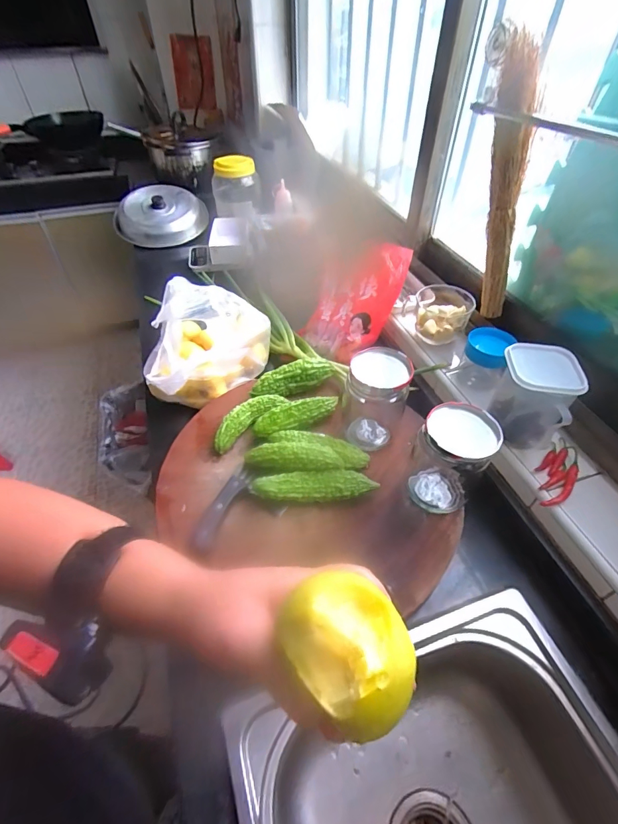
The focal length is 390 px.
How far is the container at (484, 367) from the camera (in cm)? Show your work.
Opposite edges: (497, 328), (463, 401)
Actual size ≈ 13.3 cm
Size in the image = sqrt((497 - 463)^2 + (401 - 328)^2) = 81 px
Distance from the camera = focal length * actual size / size in the image = 390 * 13.3 / 81 = 64.0 cm
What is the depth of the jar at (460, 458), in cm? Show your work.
Opposite edges: (479, 409), (418, 507)
Actual size ≈ 14.9 cm
Size in the image = sqrt((479 - 418)^2 + (507 - 409)^2) = 115 px
Distance from the camera = focal length * actual size / size in the image = 390 * 14.9 / 115 = 50.5 cm
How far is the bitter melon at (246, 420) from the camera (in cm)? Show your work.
Opposite edges: (214, 452), (282, 397)
Actual size ≈ 14.4 cm
Size in the image = sqrt((282 - 214)^2 + (452 - 397)^2) = 87 px
Distance from the camera = focal length * actual size / size in the image = 390 * 14.4 / 87 = 64.6 cm
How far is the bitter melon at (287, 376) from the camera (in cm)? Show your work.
Opposite edges: (251, 396), (331, 364)
Actual size ≈ 15.0 cm
Size in the image = sqrt((331 - 251)^2 + (396 - 364)^2) = 86 px
Distance from the camera = focal length * actual size / size in the image = 390 * 15.0 / 86 = 68.0 cm
